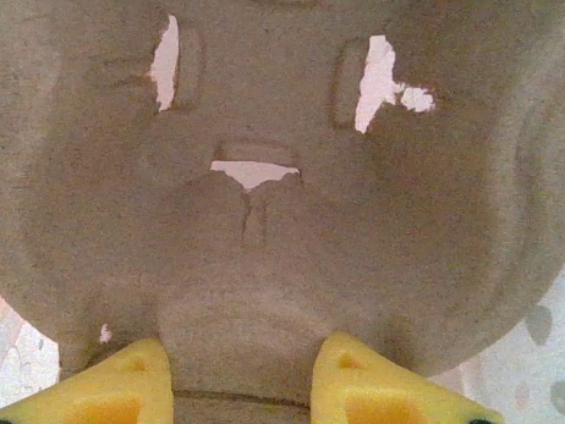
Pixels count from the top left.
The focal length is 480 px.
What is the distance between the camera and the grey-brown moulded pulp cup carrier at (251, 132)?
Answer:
10.9 cm.
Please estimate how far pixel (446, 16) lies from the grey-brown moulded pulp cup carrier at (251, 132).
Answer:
4.6 cm.
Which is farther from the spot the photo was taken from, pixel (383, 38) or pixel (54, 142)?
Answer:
Pixel (383, 38).
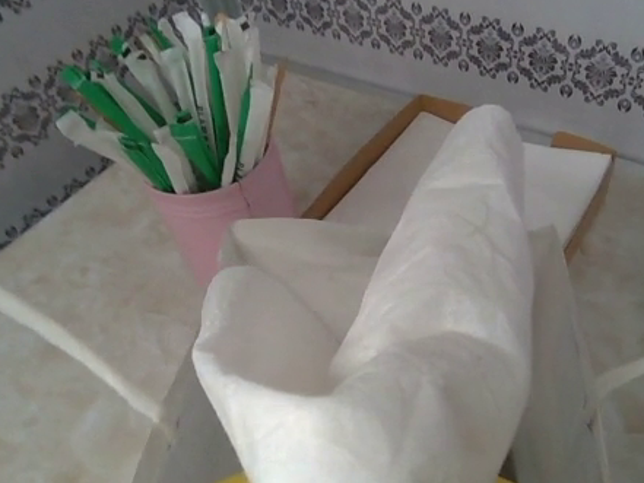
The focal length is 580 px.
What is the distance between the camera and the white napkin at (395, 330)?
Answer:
8.3 cm.
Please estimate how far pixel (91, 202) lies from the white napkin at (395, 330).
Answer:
63.6 cm.
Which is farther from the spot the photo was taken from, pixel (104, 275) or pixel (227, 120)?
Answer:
Pixel (104, 275).
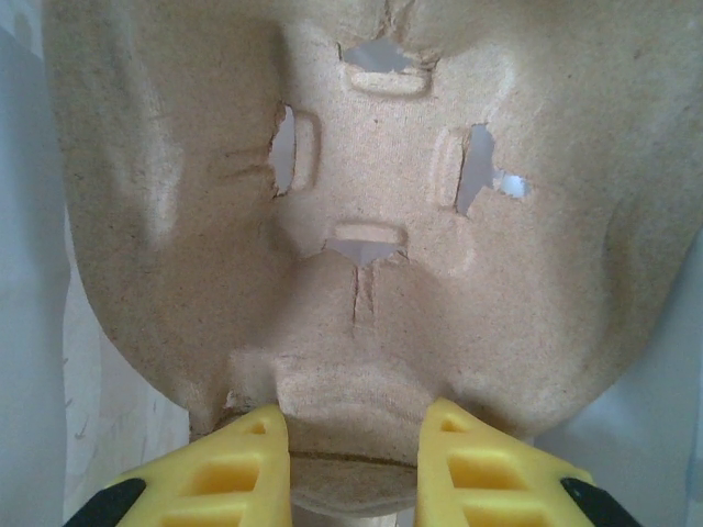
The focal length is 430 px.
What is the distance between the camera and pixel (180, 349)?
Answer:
8.1 cm.
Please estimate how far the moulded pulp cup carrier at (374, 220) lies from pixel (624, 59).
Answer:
5.6 cm.
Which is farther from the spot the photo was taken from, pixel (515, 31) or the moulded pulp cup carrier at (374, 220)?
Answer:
The moulded pulp cup carrier at (374, 220).
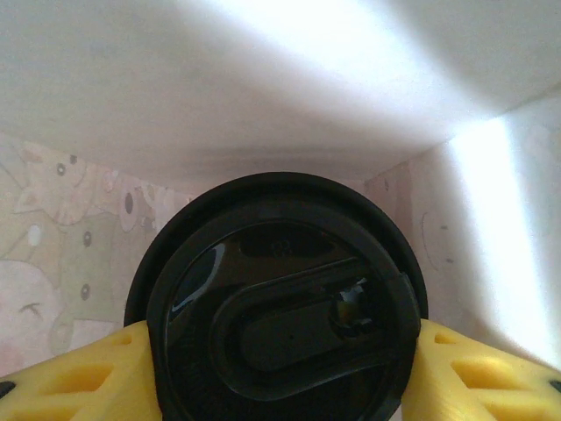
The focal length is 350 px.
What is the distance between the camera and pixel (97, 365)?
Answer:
7.0 cm.
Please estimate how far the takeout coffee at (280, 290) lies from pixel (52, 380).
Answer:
5.1 cm.
